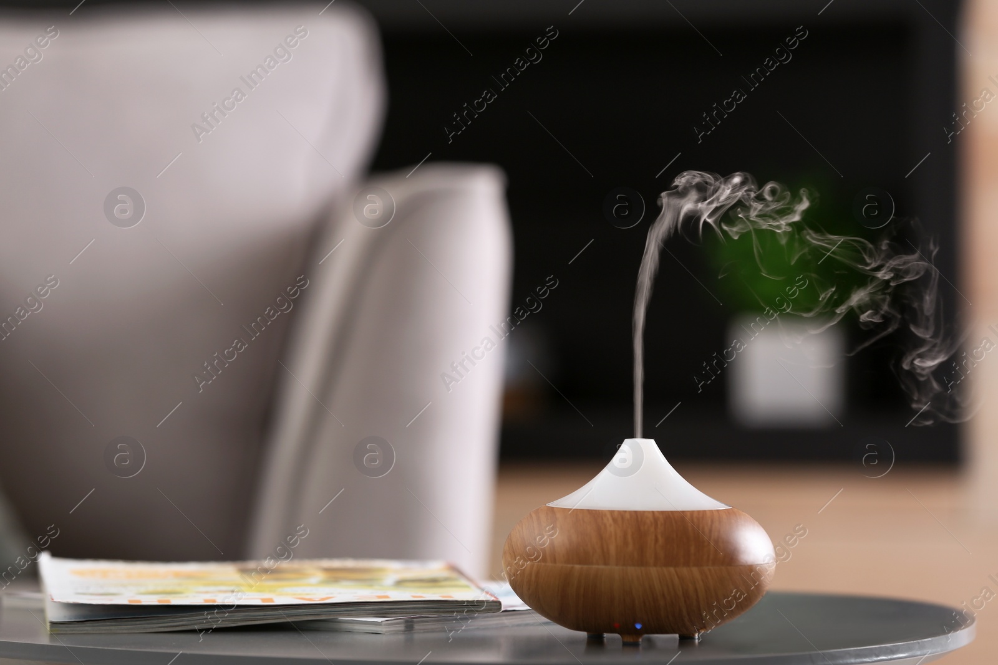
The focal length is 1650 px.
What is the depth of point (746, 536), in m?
1.00
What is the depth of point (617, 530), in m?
0.99
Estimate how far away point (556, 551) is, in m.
1.00
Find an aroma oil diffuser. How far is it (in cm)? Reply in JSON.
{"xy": [638, 554], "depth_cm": 98.7}
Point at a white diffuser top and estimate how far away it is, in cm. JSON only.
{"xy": [638, 485], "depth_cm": 102.1}
